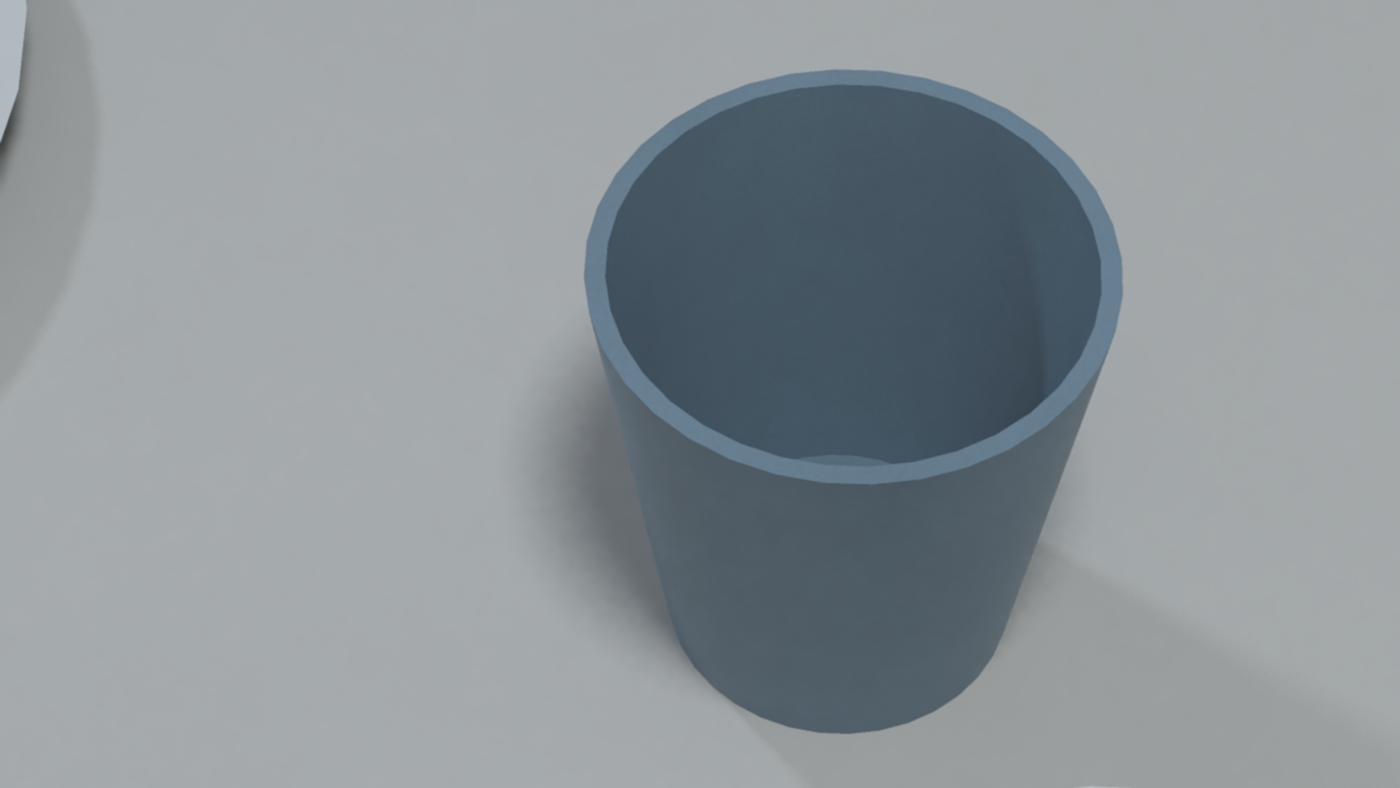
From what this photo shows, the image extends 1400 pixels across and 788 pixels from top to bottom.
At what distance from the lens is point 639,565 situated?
648 mm

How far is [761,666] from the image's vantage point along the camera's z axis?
24.20 inches

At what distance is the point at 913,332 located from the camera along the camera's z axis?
635 mm

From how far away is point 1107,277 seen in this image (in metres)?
0.58

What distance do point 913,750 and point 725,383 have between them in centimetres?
6.3

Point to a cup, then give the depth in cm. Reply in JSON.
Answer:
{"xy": [848, 346], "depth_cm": 64.0}

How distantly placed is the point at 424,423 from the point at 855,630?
99mm

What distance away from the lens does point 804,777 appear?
0.62m

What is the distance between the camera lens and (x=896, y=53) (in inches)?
28.13

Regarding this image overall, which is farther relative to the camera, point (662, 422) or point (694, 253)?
point (694, 253)

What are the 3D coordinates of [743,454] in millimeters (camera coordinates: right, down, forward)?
(6, 8, 563)

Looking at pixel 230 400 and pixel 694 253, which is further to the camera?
pixel 230 400

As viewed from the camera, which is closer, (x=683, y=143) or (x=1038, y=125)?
(x=683, y=143)

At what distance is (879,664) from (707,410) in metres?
0.05

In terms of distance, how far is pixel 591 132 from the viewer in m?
0.70

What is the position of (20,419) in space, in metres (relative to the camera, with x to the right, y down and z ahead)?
(-0.109, 0.004, 0.665)

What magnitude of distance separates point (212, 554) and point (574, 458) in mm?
59

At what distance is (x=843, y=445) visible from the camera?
65.4cm
